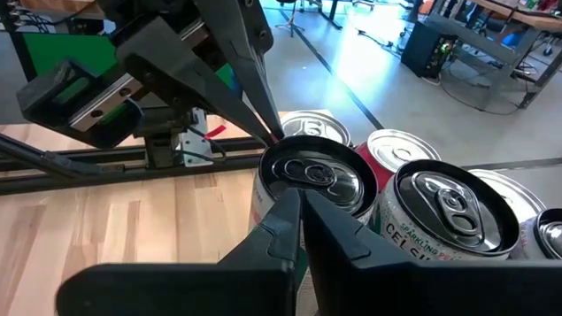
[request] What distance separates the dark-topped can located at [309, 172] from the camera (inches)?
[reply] ~5.3 in
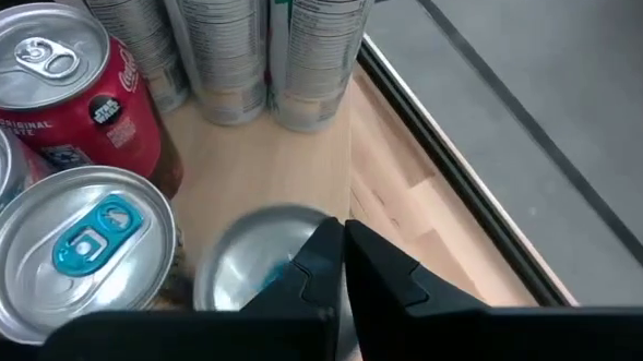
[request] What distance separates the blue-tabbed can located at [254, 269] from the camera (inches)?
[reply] ~8.7 in
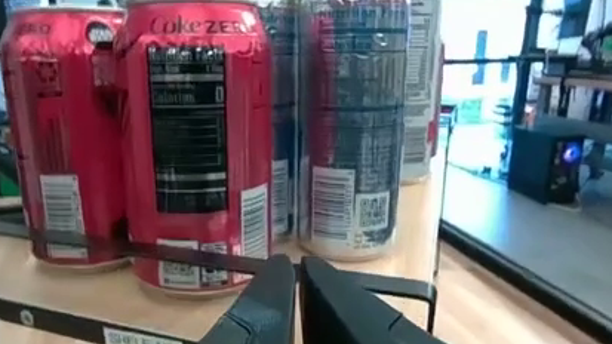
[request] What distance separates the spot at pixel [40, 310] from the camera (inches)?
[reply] ~7.8 in
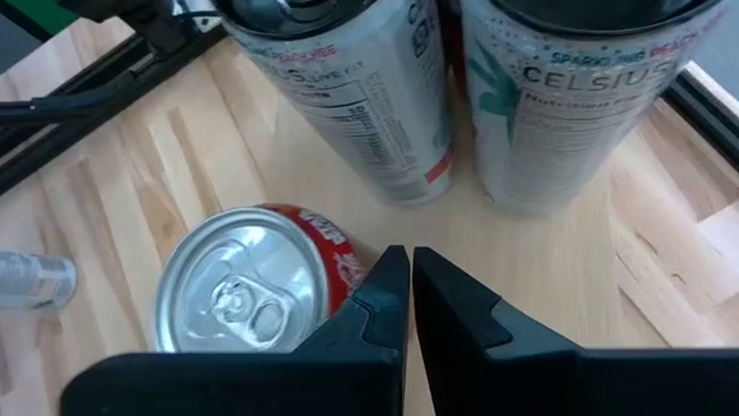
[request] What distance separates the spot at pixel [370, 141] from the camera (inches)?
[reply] ~5.7 in
